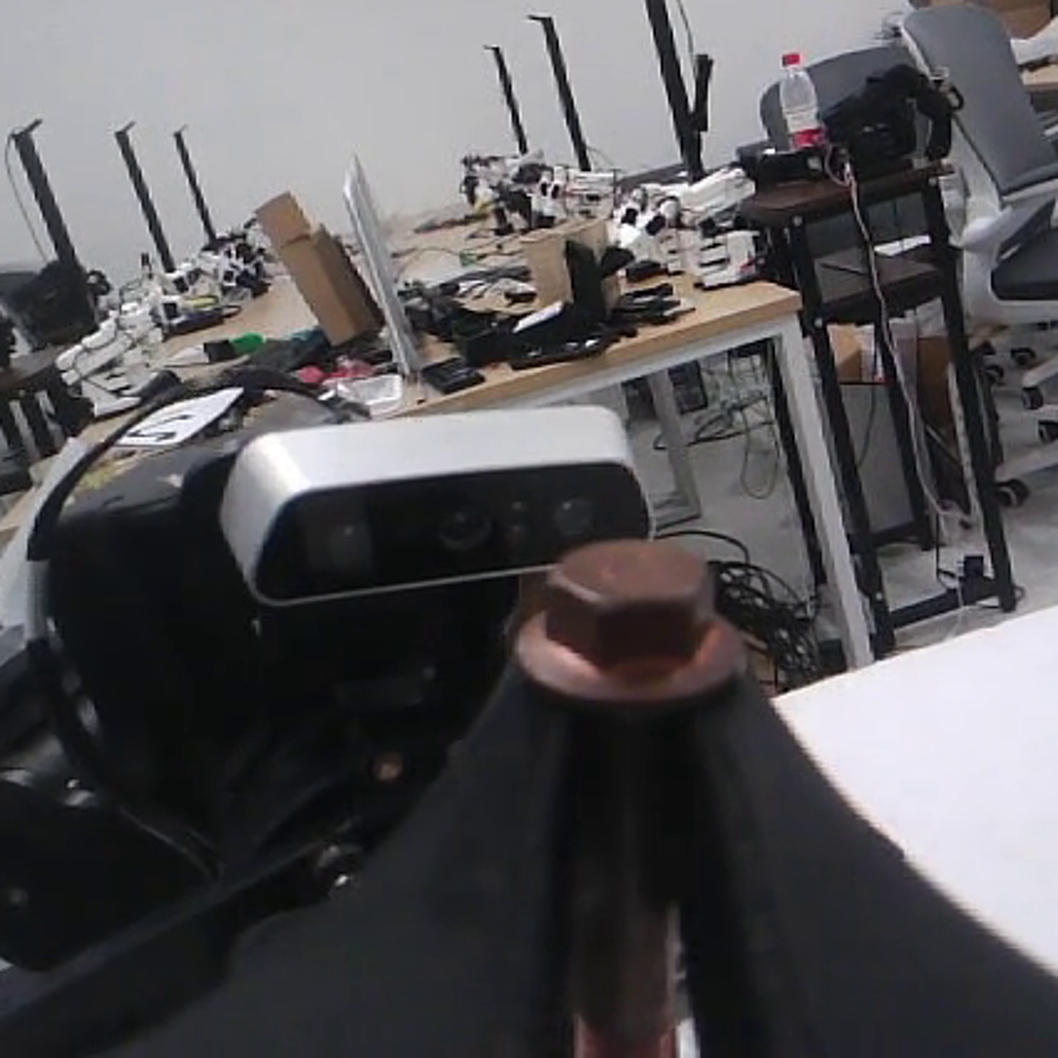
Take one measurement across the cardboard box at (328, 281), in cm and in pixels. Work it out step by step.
Physical size: about 19.2 cm
Edges: (303, 237), (359, 334)
Apparent size = sqrt((359 - 303)^2 + (334 - 237)^2) = 112 px
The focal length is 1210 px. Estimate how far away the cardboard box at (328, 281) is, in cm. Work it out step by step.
Distance from the camera = focal length * physical size / apparent size = 1210 * 19.2 / 112 = 207.4 cm
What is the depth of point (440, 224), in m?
3.89
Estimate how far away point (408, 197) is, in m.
4.13
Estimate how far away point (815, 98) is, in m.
2.23
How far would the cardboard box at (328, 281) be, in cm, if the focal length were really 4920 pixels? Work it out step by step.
Distance from the camera = focal length * physical size / apparent size = 4920 * 19.2 / 112 = 843.4 cm
